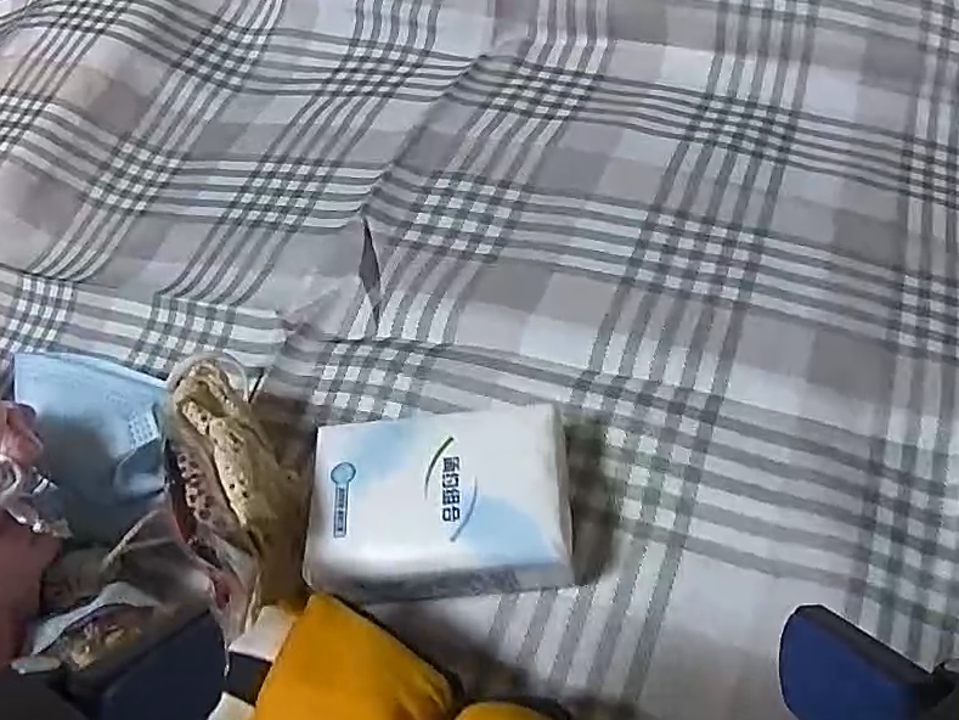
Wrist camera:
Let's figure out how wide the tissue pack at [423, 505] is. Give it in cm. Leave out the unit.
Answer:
7.1
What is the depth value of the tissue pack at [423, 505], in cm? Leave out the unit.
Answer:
24.6
